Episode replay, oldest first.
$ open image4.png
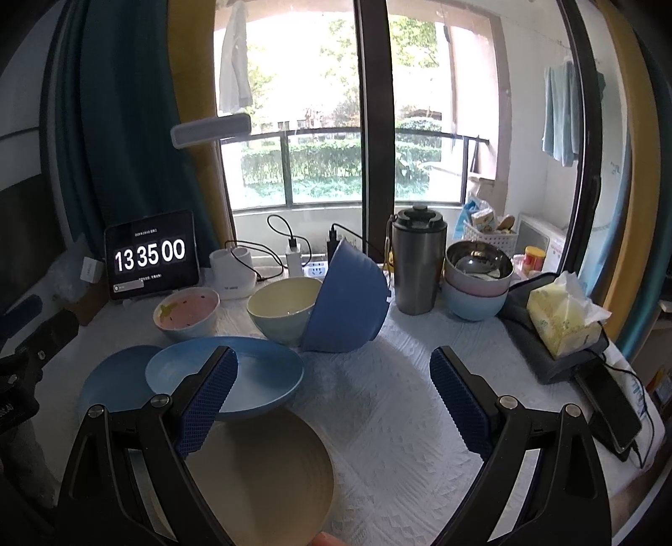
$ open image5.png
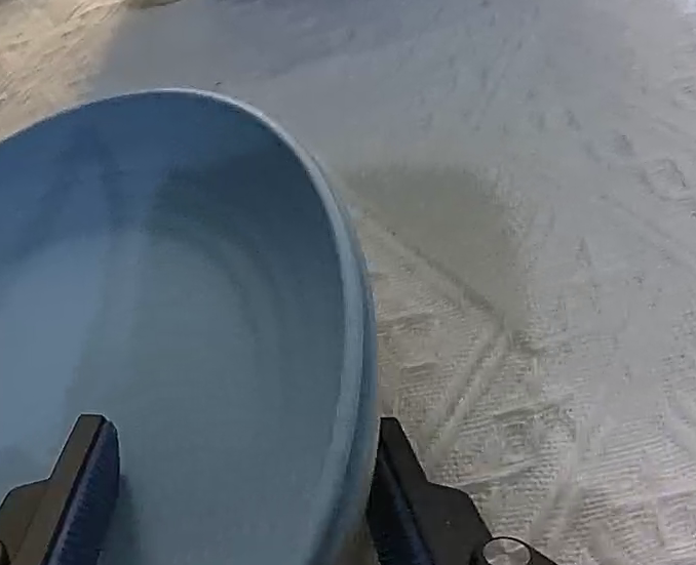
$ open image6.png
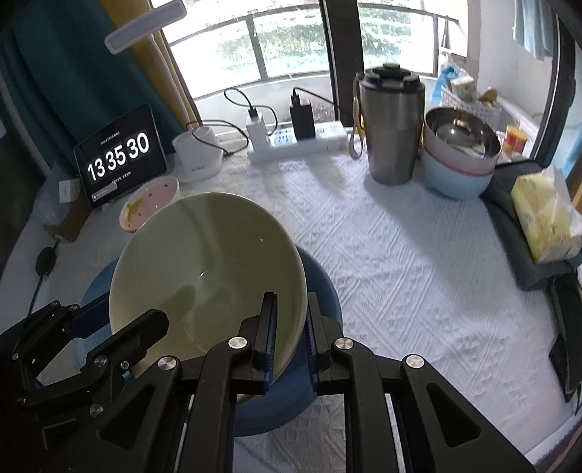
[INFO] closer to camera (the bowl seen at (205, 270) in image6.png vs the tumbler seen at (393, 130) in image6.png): the bowl
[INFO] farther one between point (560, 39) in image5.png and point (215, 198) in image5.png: point (560, 39) in image5.png
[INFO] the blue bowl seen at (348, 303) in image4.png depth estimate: 281 millimetres
